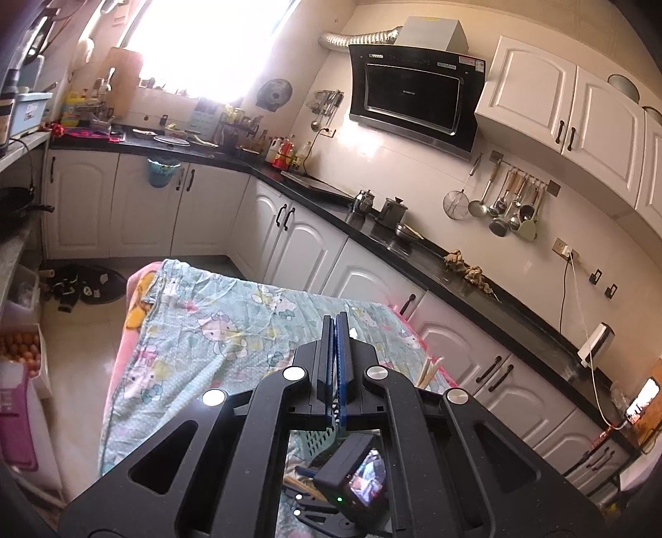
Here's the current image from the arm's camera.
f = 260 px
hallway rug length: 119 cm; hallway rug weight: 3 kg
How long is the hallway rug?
The hallway rug is 119 cm long.
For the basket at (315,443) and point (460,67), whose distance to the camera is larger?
point (460,67)
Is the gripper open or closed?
The gripper is closed.
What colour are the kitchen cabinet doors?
White
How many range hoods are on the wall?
One
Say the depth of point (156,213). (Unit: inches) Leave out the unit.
44.8
